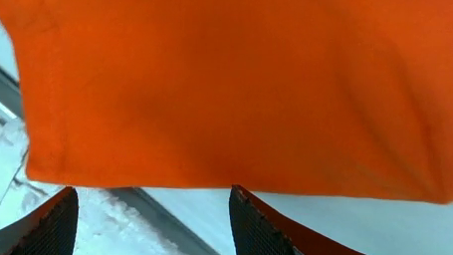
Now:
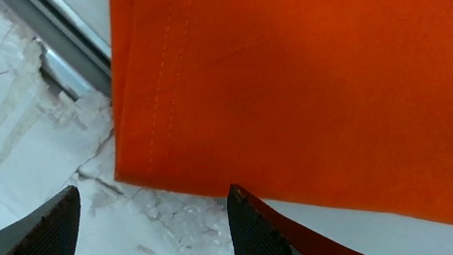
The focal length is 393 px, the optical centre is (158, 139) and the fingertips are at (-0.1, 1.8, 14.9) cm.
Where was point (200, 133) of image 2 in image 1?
[81, 140]
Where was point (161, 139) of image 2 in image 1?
[60, 148]
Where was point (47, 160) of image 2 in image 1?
out of view
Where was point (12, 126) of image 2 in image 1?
out of view
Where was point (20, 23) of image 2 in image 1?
out of view
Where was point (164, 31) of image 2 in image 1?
[46, 70]
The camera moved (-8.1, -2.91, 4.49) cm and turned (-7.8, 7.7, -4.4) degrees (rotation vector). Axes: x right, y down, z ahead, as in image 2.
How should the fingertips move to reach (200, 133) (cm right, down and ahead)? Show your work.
In image 1: (81, 140)
Lens distortion: small
Corrected for the turn = (81, 140) rotated by (7.8, -7.7, 4.4) degrees = (25, 77)
Parallax in x = 25 - 200 = -175 px
Pixels from centre = 25 - 158 = -133 px
Depth = (focal length · move right - pixels from centre · move ahead) / parallax = (393 · (-8.1) - (-133) · 4.49) / (-175) = (-3183.3 - (-597.17)) / (-175) = -2586.13 / (-175) = 14.8 cm
Right of the camera = (x - centre x) · depth / focal length = (200 - 158) · 14.8 / 393 = 1.6 cm
Down from the camera = (y - centre y) · depth / focal length = (133 - 139) · 14.8 / 393 = -0.2 cm
From the fingertips = (right, down, depth) - fingertips = (1.6, -0.2, 14.8) - (-0.1, 1.8, 14.9) = (1.7, -2.0, -0.1) cm
Would closing now pinch that exact spot? maybe
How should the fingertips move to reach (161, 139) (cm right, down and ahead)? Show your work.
In image 1: (60, 148)
Lens distortion: small
Corrected for the turn = (60, 148) rotated by (7.8, -7.7, 4.4) degrees = (2, 83)
Parallax in x = 2 - 161 = -159 px
Pixels from centre = 2 - 158 = -156 px
Depth = (focal length · move right - pixels from centre · move ahead) / parallax = (393 · (-8.1) - (-156) · 4.49) / (-159) = (-3183.3 - (-700.44)) / (-159) = -2482.86 / (-159) = 15.6 cm
Right of the camera = (x - centre x) · depth / focal length = (161 - 158) · 15.6 / 393 = 0.1 cm
Down from the camera = (y - centre y) · depth / focal length = (139 - 139) · 15.6 / 393 = 0.0 cm
From the fingertips = (right, down, depth) - fingertips = (0.1, 0.0, 15.6) - (-0.1, 1.8, 14.9) = (0.2, -1.8, 0.7) cm
Would closing now pinch that exact spot? no
